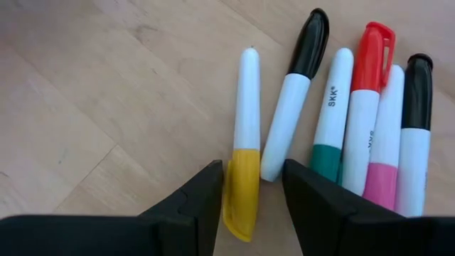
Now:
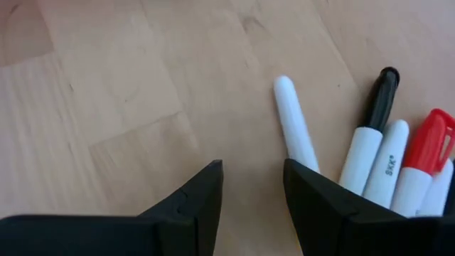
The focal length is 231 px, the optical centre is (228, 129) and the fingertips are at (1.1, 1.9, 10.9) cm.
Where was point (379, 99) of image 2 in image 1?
[306, 43]
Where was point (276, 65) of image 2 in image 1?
[185, 60]
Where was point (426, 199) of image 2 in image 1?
[379, 117]
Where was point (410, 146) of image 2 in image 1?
[354, 69]
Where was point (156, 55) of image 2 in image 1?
[66, 104]
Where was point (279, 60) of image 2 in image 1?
[185, 53]
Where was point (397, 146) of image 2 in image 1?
[342, 75]
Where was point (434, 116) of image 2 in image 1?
[368, 32]
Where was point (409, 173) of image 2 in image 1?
[354, 96]
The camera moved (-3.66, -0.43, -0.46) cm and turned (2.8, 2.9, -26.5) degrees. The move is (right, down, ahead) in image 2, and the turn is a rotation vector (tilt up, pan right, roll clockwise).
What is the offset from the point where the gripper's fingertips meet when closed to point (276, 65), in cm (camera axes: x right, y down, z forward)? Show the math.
Same point in image 1: (185, 60)
Lens distortion: small
Corrected for the turn = (185, 60) rotated by (-2.8, -2.9, 26.5) degrees = (207, 57)
Parallax in x = 207 − 276 = -69 px
Pixels from centre = 207 − 228 = -21 px
Depth = (focal length × move right − pixels from centre × move ahead) / parallax = (231 × (-3.66) − (-21) × (-0.46)) / (-69) = (-845.46 − 9.66) / (-69) = -855.12 / (-69) = 12.4 cm
Right of the camera = (x − centre x) × depth / focal length = (276 − 228) × 12.4 / 231 = 2.6 cm
Down from the camera = (y − centre y) × depth / focal length = (65 − 129) × 12.4 / 231 = -3.4 cm
From the fingertips = (right, down, depth) − fingertips = (2.6, -3.4, 12.4) − (1.1, 1.9, 10.9) = (1.5, -5.3, 1.5) cm
Would the fingertips close on that exact spot? no
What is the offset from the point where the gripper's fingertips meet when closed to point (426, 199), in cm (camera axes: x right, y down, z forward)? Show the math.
Same point in image 1: (379, 117)
Lens distortion: small
Corrected for the turn = (379, 117) rotated by (-2.8, -2.9, 26.5) degrees = (351, 192)
Parallax in x = 351 − 426 = -75 px
Pixels from centre = 351 − 228 = 123 px
Depth = (focal length × move right − pixels from centre × move ahead) / parallax = (231 × (-3.66) − 123 × (-0.46)) / (-75) = (-845.46 − (-56.58)) / (-75) = -788.88 / (-75) = 10.5 cm
Right of the camera = (x − centre x) × depth / focal length = (426 − 228) × 10.5 / 231 = 9.0 cm
Down from the camera = (y − centre y) × depth / focal length = (199 − 129) × 10.5 / 231 = 3.2 cm
From the fingertips = (right, down, depth) − fingertips = (9.0, 3.2, 10.5) − (1.1, 1.9, 10.9) = (7.9, 1.3, -0.4) cm
Would the fingertips close on that exact spot? no
